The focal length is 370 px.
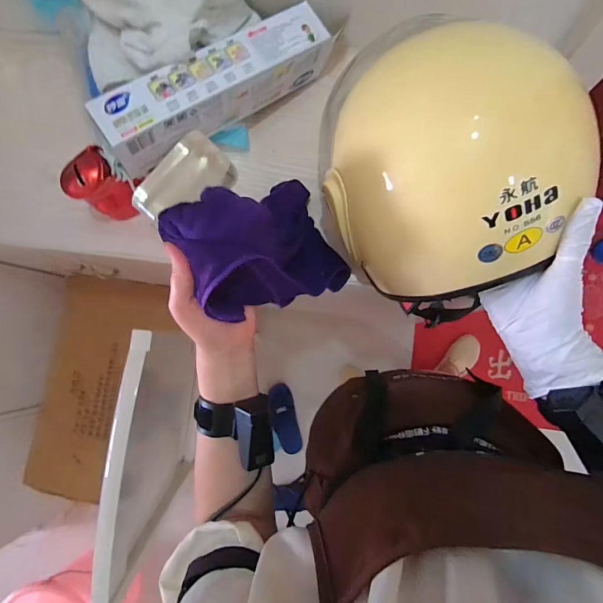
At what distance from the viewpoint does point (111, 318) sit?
100.8cm

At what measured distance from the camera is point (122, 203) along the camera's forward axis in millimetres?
479

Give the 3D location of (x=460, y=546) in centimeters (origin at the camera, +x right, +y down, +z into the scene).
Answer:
(9.5, 14.7, 22.1)

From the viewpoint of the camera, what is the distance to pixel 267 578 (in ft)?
0.792

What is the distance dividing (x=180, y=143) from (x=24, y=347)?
1037 mm

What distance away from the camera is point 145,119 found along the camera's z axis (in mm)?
391

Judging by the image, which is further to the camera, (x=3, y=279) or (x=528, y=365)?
(x=3, y=279)

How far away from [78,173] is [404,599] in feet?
1.656

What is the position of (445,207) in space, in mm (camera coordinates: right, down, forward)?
(116, -76, 298)

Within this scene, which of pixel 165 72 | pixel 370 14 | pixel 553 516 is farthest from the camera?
pixel 370 14

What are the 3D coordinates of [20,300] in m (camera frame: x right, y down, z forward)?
(-0.804, -0.004, 1.054)

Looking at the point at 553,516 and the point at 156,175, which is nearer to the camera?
the point at 553,516

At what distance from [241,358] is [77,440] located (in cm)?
87.5

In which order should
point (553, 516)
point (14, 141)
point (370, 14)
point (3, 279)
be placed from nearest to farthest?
1. point (553, 516)
2. point (370, 14)
3. point (14, 141)
4. point (3, 279)

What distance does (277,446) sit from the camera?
1316 millimetres

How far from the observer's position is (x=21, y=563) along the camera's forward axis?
1638mm

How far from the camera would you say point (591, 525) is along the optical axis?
0.223 meters

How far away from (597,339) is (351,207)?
1436mm

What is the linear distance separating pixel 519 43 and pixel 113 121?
1.254ft

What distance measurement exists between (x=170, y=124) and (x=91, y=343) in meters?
0.797

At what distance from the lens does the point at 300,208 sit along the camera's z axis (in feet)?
1.502

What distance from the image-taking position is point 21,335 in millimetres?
1099

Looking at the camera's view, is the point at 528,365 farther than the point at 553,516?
Yes
